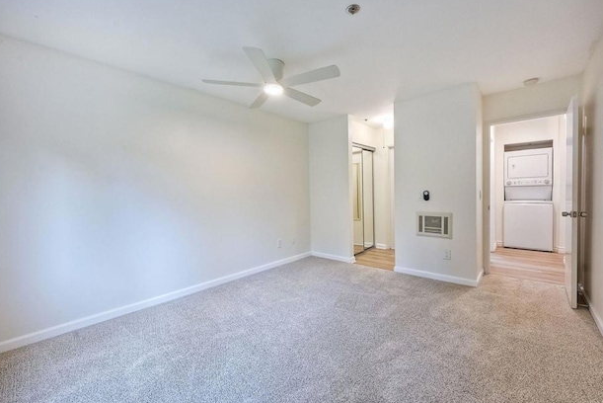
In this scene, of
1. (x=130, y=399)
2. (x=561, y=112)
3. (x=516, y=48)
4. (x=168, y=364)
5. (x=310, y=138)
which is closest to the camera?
(x=130, y=399)

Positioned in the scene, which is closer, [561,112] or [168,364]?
[168,364]

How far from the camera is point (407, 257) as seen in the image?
149 inches

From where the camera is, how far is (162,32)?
6.71ft

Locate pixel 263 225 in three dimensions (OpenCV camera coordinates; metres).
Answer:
(-0.60, 0.37, 4.08)

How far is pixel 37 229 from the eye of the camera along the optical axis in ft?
7.28

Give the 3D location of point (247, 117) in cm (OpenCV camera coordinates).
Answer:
(-79, -124, 383)

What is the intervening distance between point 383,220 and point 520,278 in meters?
2.32

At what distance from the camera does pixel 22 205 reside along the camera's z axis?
7.05ft

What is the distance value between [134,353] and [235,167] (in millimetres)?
2367

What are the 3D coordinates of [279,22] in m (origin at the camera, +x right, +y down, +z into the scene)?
(-0.16, -1.34, 1.94)

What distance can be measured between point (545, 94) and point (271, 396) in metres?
4.30

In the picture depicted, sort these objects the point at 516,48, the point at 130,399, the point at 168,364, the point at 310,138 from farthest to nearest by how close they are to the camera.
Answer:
the point at 310,138 → the point at 516,48 → the point at 168,364 → the point at 130,399

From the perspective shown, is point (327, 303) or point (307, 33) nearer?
point (307, 33)

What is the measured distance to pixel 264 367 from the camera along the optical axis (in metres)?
1.83

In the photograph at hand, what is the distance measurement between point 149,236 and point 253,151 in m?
1.80

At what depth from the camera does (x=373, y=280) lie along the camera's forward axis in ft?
11.6

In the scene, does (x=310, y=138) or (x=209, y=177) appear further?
(x=310, y=138)

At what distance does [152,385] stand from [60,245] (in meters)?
1.55

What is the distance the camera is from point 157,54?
93.8 inches

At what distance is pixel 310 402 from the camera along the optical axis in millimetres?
1519

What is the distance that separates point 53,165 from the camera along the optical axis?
7.49 ft

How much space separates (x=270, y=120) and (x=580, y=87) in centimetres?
385
